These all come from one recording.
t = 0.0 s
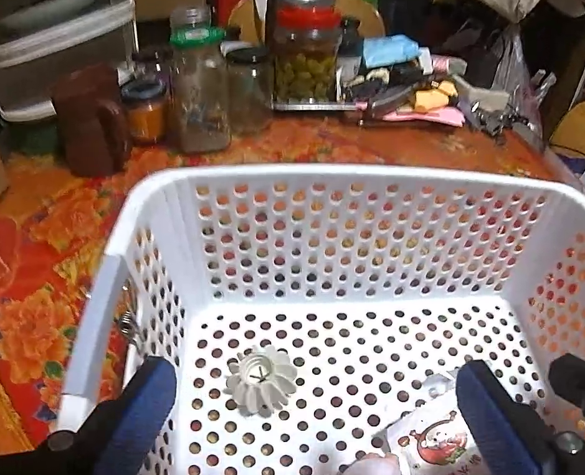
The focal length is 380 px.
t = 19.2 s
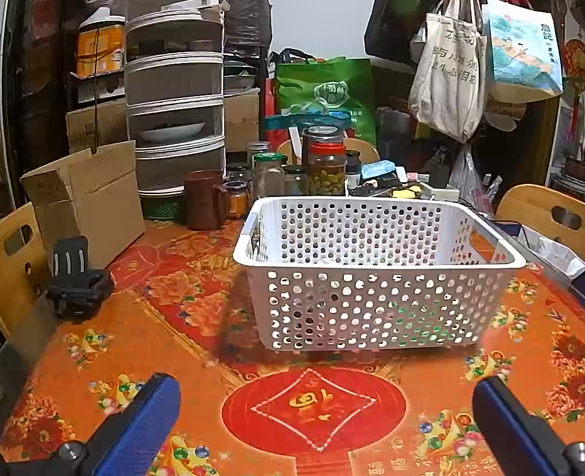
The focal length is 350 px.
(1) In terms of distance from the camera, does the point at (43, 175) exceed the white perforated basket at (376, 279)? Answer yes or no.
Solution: yes
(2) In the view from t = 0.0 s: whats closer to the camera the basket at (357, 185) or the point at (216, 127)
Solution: Pretty sure it's the basket at (357, 185).
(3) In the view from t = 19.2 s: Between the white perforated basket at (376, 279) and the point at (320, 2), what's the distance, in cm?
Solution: About 154.6 cm apart.
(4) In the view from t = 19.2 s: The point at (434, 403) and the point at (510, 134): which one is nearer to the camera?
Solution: The point at (434, 403) is closer.
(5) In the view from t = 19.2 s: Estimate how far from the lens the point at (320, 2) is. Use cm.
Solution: Roughly 134.7 cm.
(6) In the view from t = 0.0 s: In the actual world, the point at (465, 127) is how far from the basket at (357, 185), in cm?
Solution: About 41.2 cm apart.
